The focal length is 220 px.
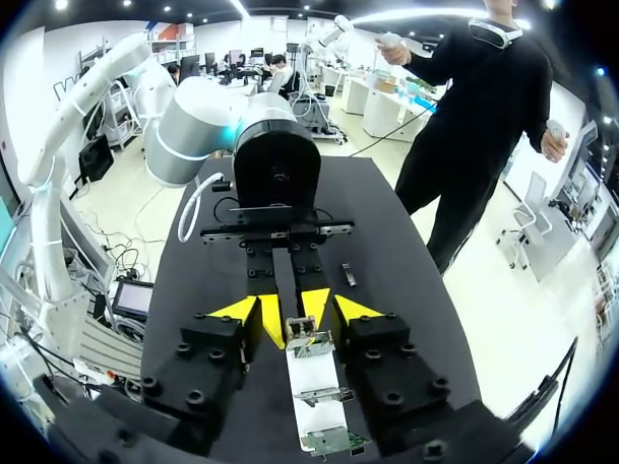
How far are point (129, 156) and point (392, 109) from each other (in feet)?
12.754

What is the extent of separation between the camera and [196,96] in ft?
0.685

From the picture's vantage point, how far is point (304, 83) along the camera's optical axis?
84.03 inches

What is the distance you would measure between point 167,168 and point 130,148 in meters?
3.398

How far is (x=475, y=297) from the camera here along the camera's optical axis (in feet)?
4.145

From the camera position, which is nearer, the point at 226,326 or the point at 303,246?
the point at 226,326

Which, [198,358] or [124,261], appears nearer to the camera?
[198,358]

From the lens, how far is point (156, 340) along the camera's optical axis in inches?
11.74

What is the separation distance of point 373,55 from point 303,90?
427.0 centimetres

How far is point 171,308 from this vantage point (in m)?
0.352

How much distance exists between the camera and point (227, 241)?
18.96 inches

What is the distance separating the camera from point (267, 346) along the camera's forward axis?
33.7 centimetres

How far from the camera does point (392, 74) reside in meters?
2.648

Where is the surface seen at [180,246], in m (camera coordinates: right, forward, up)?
(-0.312, 0.454, -0.038)

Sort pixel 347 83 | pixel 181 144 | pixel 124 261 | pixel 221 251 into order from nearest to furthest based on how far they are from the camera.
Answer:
pixel 181 144 < pixel 221 251 < pixel 124 261 < pixel 347 83

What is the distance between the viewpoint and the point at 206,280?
0.408 m

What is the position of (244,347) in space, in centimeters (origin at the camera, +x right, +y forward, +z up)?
(-2.8, 8.1, -5.1)

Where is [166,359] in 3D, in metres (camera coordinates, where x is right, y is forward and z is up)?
(-0.262, 0.279, -0.244)

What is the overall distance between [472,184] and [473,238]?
1479 millimetres

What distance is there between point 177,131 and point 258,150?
0.588 ft

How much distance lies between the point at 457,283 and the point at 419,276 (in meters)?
1.298

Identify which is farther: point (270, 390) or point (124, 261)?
point (124, 261)

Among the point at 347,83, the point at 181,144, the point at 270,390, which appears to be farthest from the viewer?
the point at 347,83
